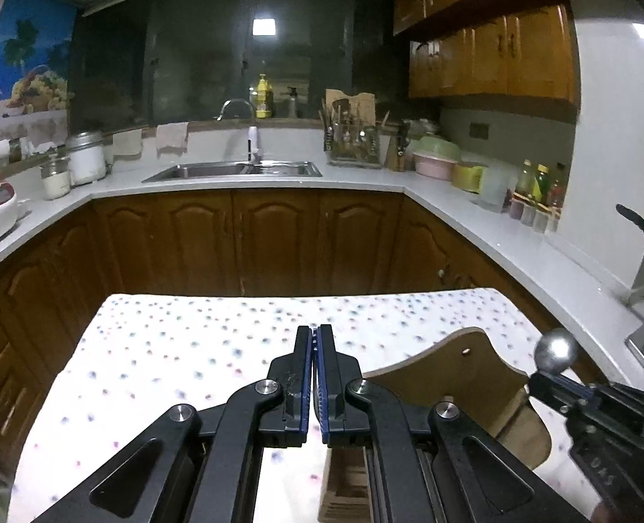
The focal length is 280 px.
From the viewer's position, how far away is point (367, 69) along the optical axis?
145.2cm

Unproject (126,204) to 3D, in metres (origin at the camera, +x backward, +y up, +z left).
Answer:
(-0.972, 0.252, 0.840)

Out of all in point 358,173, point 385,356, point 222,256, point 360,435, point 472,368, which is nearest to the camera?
point 360,435

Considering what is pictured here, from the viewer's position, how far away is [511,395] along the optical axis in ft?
0.490

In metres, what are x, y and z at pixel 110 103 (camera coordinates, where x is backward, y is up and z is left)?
(-1.269, 1.101, 1.447)

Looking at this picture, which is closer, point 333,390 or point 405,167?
point 333,390

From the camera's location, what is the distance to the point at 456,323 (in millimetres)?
417

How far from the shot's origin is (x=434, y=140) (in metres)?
1.384

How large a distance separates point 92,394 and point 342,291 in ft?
3.821

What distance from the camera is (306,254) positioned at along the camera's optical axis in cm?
120.6

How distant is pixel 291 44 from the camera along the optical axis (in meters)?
1.340

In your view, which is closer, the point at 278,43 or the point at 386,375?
the point at 386,375

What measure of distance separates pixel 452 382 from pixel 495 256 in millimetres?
555

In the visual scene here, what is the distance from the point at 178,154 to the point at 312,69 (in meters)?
0.961

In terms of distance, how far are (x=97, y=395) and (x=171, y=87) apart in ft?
6.025

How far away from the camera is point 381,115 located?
60.12 inches

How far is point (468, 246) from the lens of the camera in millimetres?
704

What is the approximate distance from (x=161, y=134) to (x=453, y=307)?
5.428 ft

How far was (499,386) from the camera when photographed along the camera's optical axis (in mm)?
148

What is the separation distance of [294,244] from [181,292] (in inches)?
23.65

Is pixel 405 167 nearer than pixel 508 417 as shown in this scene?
No

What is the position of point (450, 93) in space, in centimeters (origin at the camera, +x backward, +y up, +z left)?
(-105.8, 80.8, -62.9)

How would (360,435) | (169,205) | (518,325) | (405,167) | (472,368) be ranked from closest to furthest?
1. (360,435)
2. (472,368)
3. (518,325)
4. (169,205)
5. (405,167)
